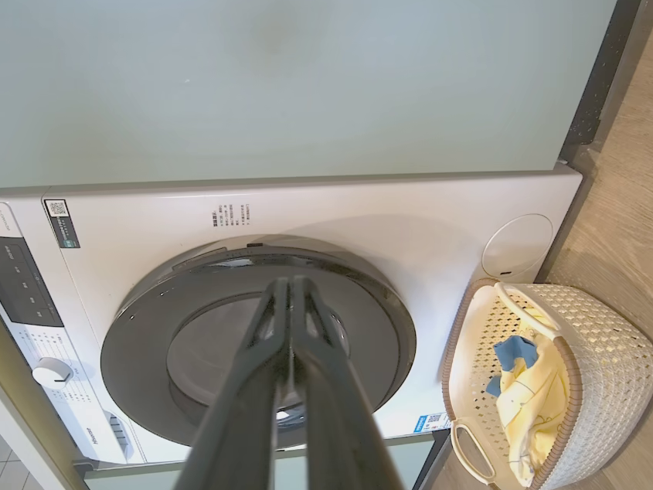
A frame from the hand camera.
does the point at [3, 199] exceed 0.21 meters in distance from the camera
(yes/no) Yes.
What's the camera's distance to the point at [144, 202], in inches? Its depth is about 16.5 inches.
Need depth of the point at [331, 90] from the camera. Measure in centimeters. Estimated at 39.6 centimeters.
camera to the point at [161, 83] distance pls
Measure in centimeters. Looks like 35.8 centimeters.
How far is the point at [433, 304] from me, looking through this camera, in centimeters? About 60.6 centimeters.
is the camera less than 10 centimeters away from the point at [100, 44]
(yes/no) No.
